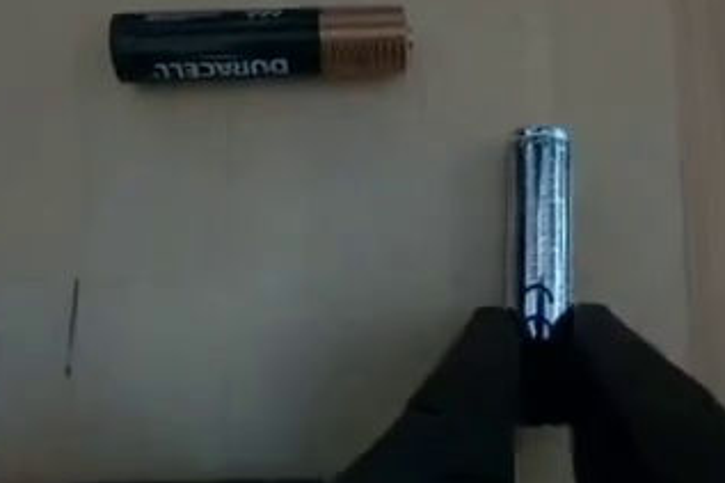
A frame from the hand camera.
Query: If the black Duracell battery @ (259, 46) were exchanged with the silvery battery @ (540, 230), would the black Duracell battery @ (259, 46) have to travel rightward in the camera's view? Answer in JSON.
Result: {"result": "yes"}
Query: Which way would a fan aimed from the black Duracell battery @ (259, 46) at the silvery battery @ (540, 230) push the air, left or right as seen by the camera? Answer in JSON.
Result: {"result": "right"}
